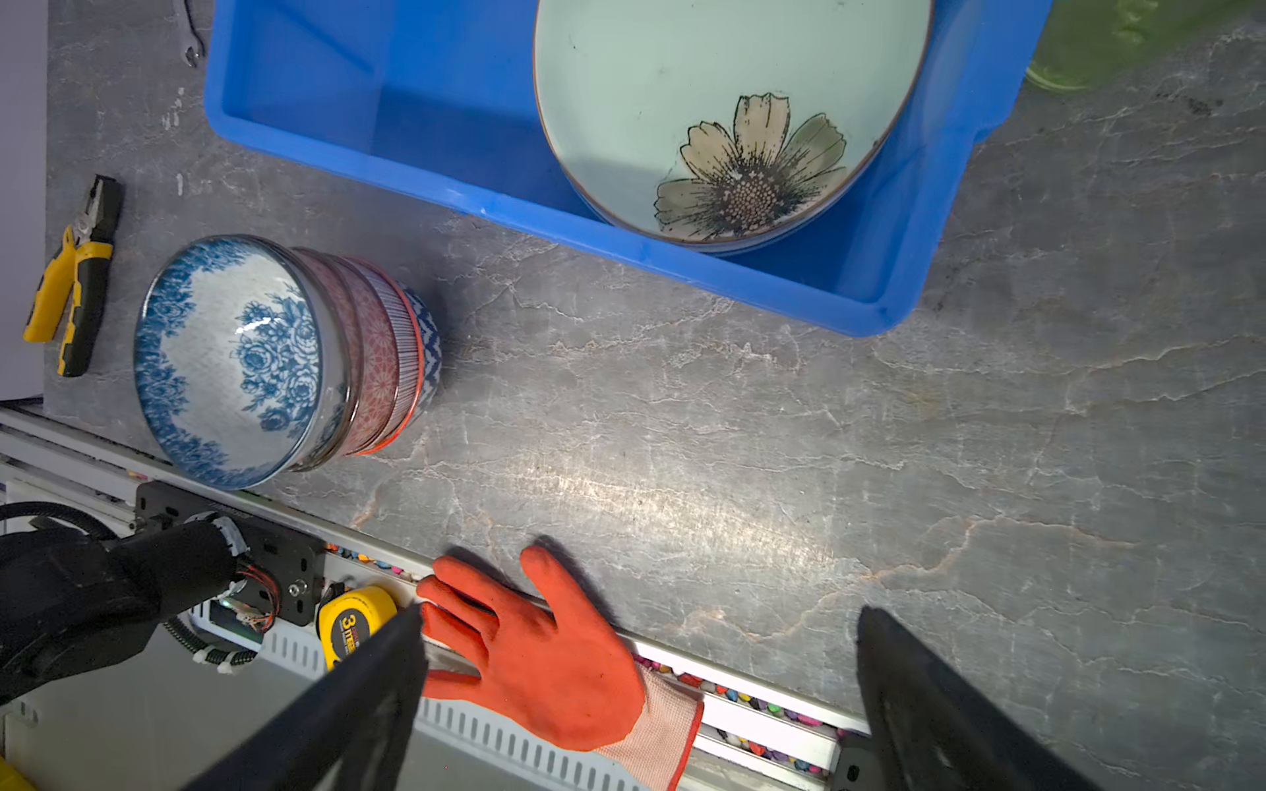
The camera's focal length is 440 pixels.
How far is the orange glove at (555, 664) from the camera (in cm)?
31.9
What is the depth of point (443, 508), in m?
0.338
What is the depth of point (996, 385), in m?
0.250
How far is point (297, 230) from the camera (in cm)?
34.9
